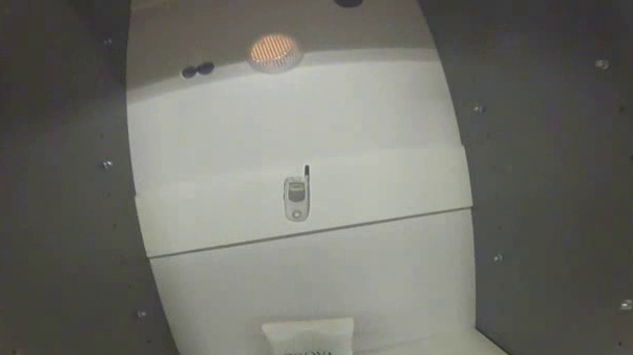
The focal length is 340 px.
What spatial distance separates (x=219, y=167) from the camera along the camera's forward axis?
333mm

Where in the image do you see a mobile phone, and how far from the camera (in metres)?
(296, 199), 0.330 metres

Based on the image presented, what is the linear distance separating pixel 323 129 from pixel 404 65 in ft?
0.42

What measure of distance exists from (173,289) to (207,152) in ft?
0.55

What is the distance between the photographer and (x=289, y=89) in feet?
1.15

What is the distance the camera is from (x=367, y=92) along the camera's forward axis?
1.152 ft

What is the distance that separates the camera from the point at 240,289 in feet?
1.04

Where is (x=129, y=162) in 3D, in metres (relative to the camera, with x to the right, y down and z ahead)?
(-0.196, -0.028, 0.328)

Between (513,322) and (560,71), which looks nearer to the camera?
(560,71)

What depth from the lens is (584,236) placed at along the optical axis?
6.87 inches

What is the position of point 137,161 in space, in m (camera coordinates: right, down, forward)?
(-0.189, -0.029, 0.331)

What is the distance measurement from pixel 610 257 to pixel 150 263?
1.313ft

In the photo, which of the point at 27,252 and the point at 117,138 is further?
the point at 117,138

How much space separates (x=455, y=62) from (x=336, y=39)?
0.13 meters

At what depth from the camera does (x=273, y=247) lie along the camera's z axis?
323 millimetres

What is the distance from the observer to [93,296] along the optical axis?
0.21 metres

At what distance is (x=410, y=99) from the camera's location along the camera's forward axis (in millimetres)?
352

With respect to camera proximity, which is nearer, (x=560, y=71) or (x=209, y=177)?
(x=560, y=71)
